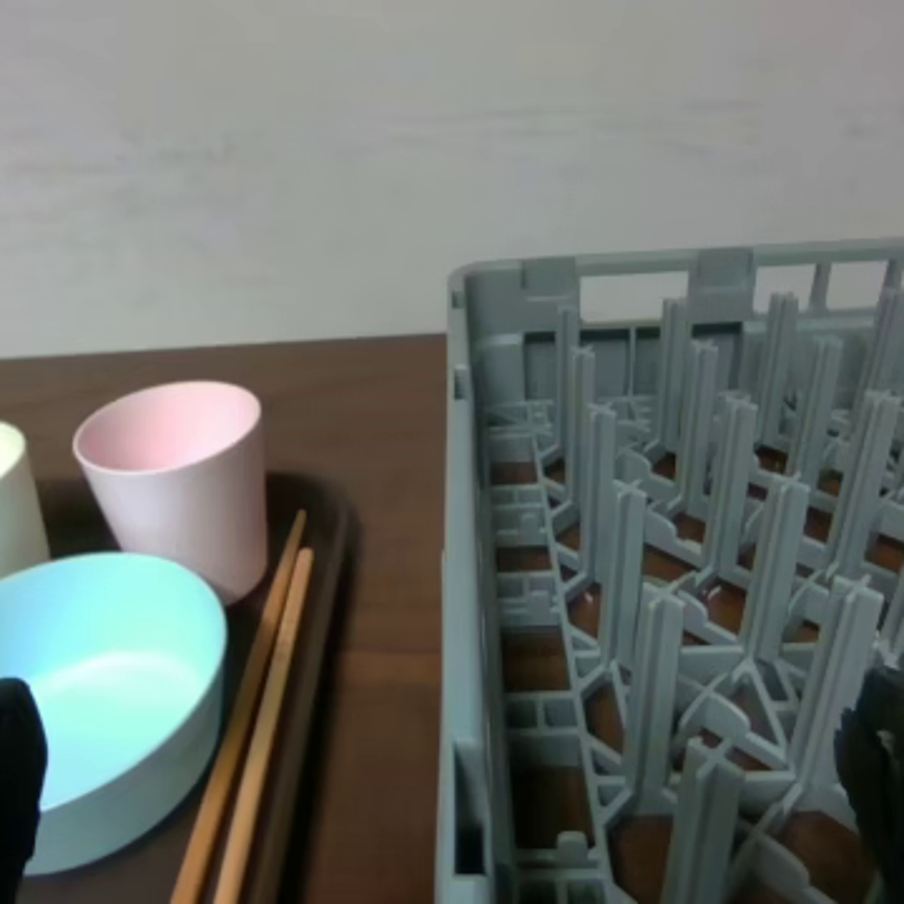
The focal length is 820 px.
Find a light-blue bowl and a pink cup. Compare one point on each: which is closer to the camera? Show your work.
Light-blue bowl: pixel (99, 626), depth ≈ 33.5 cm
Pink cup: pixel (172, 440), depth ≈ 37.6 cm
Comparison: 33.5 < 37.6
Closer: light-blue bowl
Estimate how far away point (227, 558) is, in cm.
35.9
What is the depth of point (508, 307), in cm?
46.3
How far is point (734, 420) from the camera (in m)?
0.314
